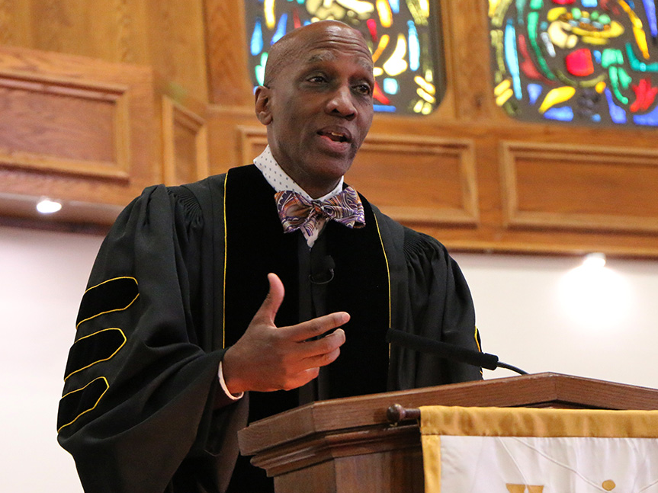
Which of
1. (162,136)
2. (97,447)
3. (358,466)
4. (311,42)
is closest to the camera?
(358,466)

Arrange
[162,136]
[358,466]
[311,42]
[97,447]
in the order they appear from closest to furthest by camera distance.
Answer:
[358,466]
[97,447]
[311,42]
[162,136]

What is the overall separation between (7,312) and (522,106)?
3810 millimetres

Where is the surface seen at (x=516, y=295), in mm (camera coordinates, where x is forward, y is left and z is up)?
(12887, -973, -253)

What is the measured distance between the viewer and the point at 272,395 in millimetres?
5295

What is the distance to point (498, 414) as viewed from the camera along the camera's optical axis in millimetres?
3277

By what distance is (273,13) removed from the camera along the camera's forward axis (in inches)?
521

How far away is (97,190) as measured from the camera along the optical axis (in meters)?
10.9

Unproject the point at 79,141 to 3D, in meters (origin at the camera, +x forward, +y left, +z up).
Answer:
(10.93, 1.10, 0.46)

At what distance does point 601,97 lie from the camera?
14.0 meters

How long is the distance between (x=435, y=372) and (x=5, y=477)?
214 inches

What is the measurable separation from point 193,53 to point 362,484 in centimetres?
944

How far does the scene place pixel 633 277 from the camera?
13.3 metres

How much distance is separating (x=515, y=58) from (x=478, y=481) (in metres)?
10.8

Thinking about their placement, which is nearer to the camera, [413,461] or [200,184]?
[413,461]

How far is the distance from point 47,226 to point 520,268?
2834mm

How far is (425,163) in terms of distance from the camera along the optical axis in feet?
42.5

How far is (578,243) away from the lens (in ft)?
43.0

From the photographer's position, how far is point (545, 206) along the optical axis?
13188 millimetres

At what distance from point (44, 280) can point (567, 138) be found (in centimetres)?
350

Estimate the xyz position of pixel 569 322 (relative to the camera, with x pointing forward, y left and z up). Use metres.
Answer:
(13.02, -1.26, -0.40)

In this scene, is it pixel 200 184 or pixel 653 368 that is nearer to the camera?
pixel 200 184

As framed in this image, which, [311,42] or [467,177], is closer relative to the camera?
[311,42]
